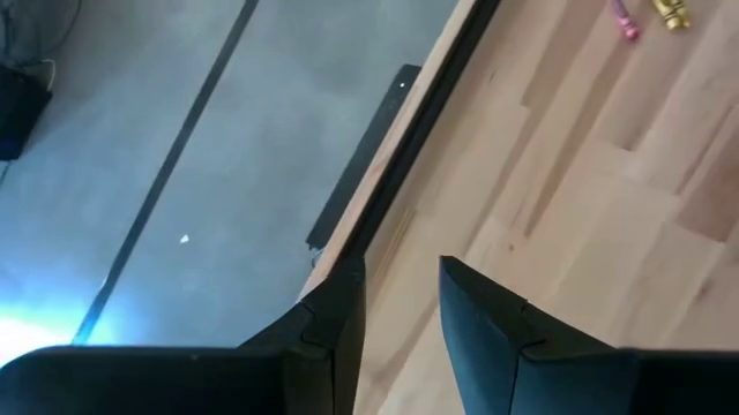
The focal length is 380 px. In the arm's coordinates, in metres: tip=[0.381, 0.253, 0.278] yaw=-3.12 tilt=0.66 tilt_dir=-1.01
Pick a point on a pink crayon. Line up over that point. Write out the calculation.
Pink crayon: at (625, 21)
Where the gripper would land: (491, 284)
Error right in the picture ~ 0.142 m
Error up in the picture ~ 0.247 m
Picture right, in the arm's axes = (cos(yaw), sin(yaw)) = (cos(-3.12), sin(-3.12)) = (-1.000, -0.022)
Picture up, in the arm's axes = (-sin(yaw), cos(yaw)) = (0.022, -1.000)
Move = error right * picture right + error up * picture up = 0.142 * (-1.000, -0.022) + 0.247 * (0.022, -1.000) = (-0.137, -0.250) m
New position = tip + move = (0.381, 0.253) + (-0.137, -0.250) = (0.244, 0.003) m
Distance to move = sqrt((-0.137)**2 + (-0.250)**2) = 0.285 m
Lined up before moving (within 0.02 m)? 0.285 >= 0.02, so no
